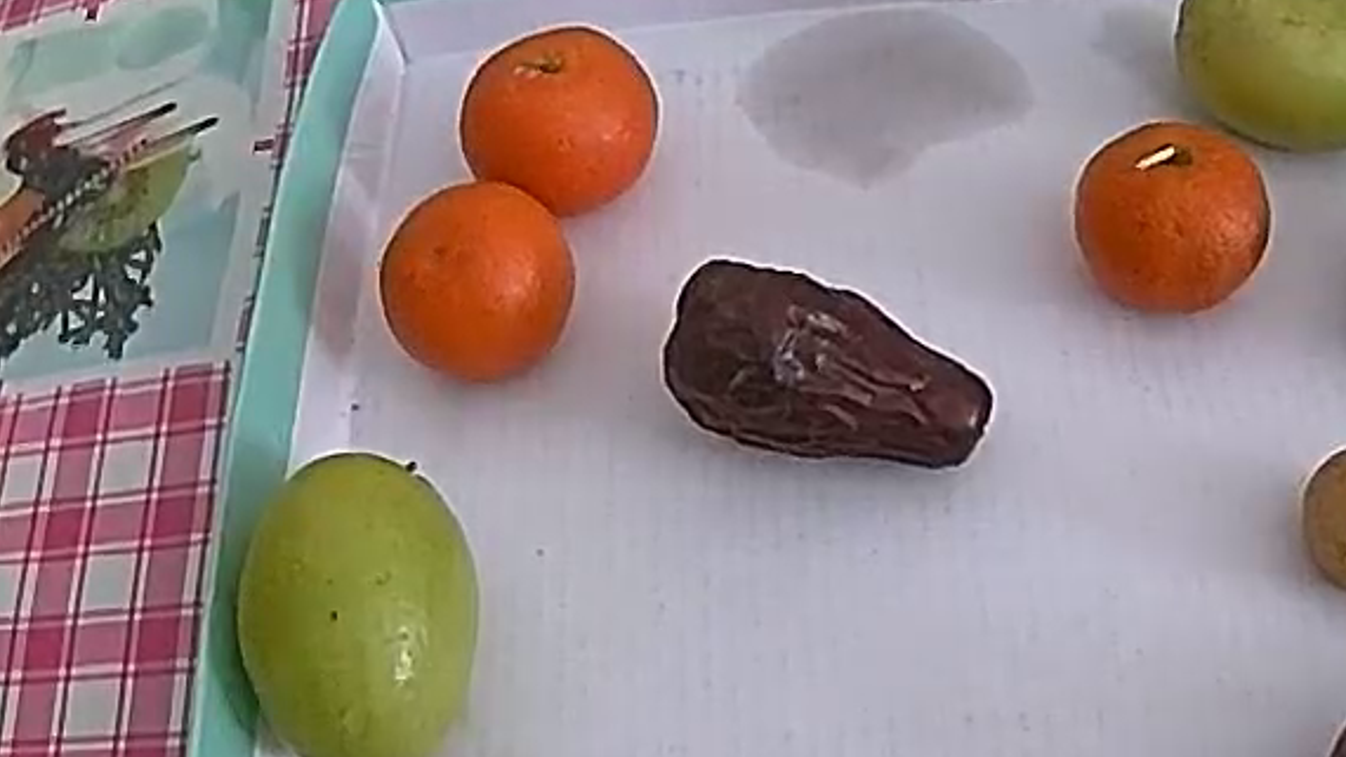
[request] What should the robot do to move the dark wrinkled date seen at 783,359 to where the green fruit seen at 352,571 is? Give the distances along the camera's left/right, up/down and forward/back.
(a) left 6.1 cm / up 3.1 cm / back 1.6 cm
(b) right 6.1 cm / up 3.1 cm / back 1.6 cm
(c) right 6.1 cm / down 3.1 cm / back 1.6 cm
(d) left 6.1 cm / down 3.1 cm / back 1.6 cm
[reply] (d)
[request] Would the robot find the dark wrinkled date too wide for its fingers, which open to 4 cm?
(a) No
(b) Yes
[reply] (a)
